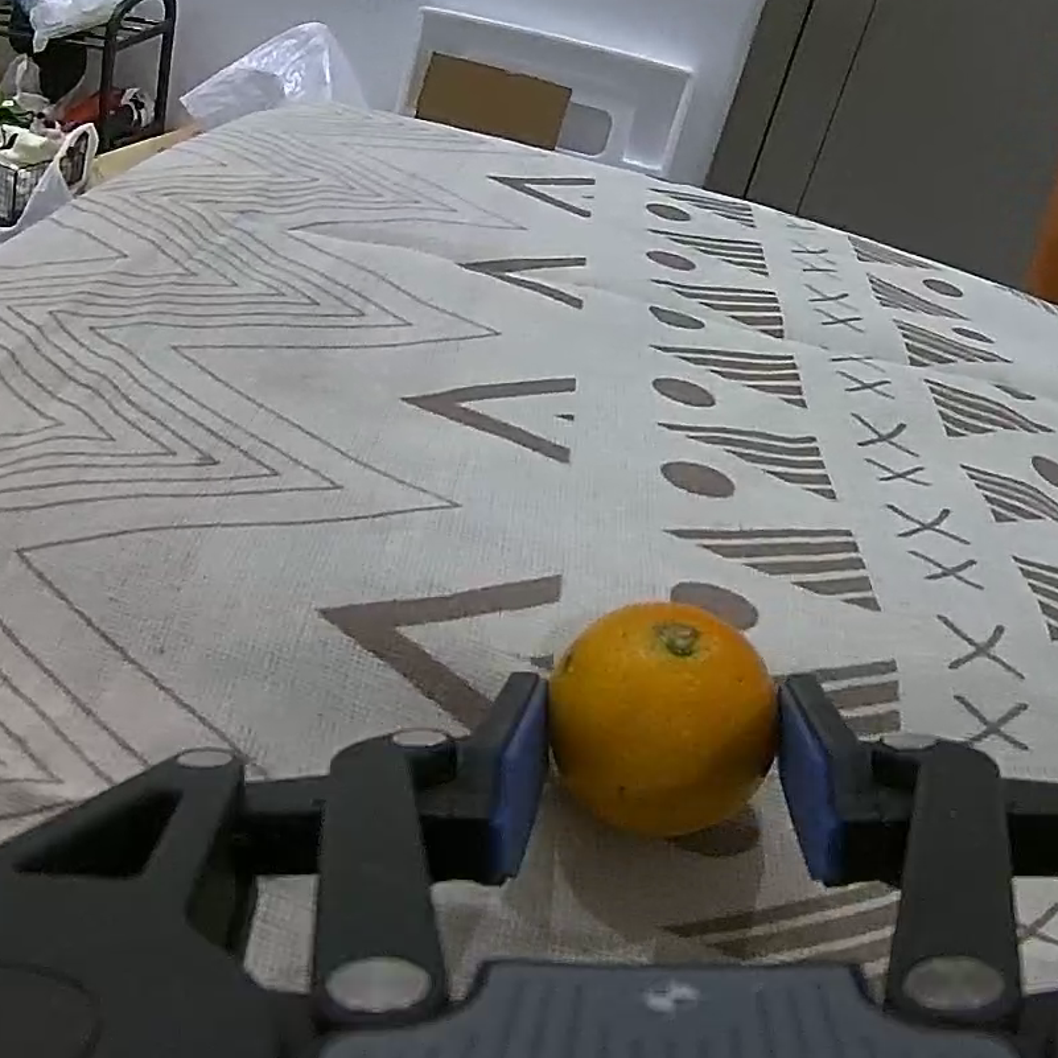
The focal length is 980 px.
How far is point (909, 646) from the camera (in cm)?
20.8
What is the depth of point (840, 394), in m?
0.308
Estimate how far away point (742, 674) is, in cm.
14.3
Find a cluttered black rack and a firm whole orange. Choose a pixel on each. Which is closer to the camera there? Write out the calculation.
Cluttered black rack: pixel (60, 45), depth ≈ 137.5 cm
Firm whole orange: pixel (663, 719), depth ≈ 13.6 cm
Depths: 13.6 < 137.5
Answer: firm whole orange
